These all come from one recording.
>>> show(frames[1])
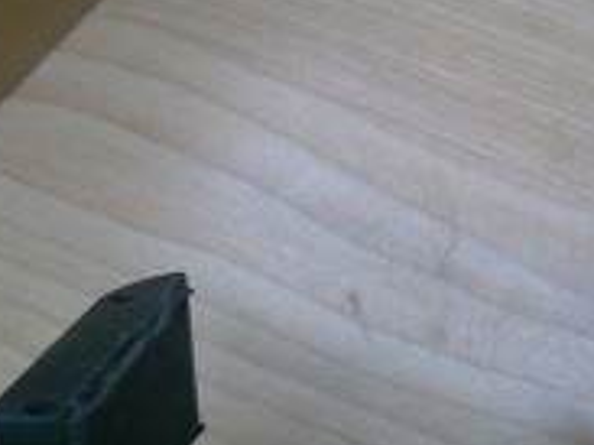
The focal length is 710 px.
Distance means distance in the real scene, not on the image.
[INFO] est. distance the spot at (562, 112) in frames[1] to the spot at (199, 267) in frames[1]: 8.0 centimeters.
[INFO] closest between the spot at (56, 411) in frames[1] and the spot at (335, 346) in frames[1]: The spot at (56, 411) in frames[1].
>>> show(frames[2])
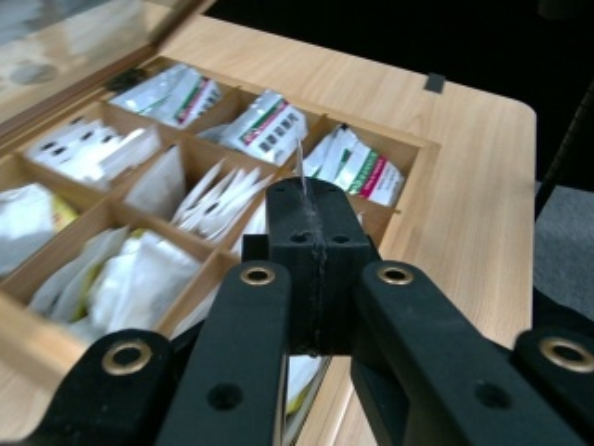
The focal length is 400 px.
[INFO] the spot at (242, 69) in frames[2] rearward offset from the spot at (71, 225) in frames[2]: 28.3 centimeters.
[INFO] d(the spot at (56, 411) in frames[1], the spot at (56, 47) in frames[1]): 11.5 centimeters.
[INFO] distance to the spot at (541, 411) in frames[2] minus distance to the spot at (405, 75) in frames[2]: -45.1 centimeters.
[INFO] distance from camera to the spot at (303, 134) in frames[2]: 28.2 centimeters.
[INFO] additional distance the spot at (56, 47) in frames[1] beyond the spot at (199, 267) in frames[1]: 2.9 centimeters.
